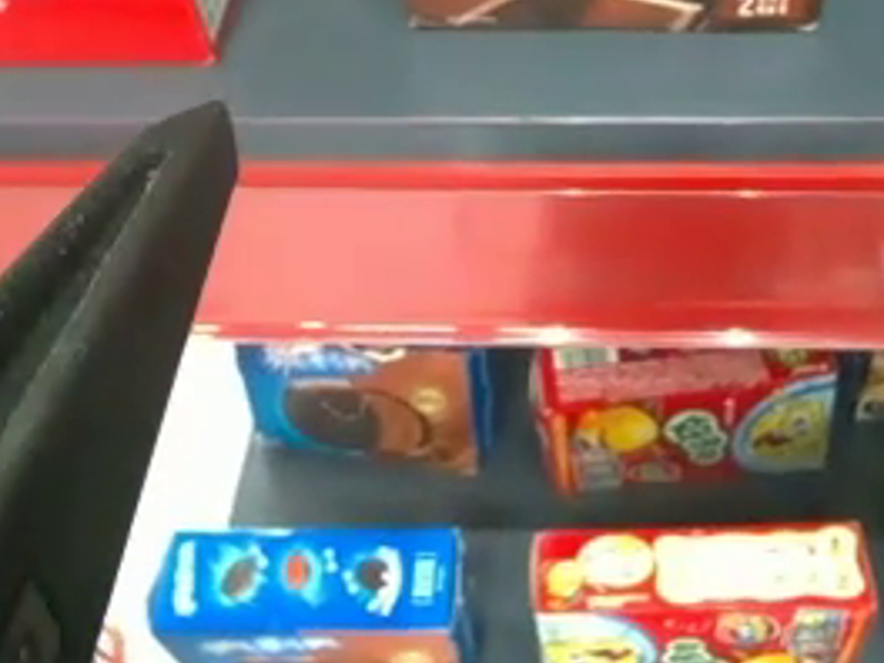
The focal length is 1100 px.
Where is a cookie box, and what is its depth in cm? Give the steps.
Location: (671, 604)
Edge pixels: (537, 608), (872, 600)
Size in the image = sqrt((872 - 537)^2 + (608 - 600)^2) = 335 px
Actual size: about 14.7 cm
Depth = focal length * actual size / size in the image = 1100 * 14.7 / 335 = 48.3 cm
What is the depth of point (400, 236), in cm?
22.0
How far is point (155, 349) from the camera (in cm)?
10.5
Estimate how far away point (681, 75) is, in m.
0.226
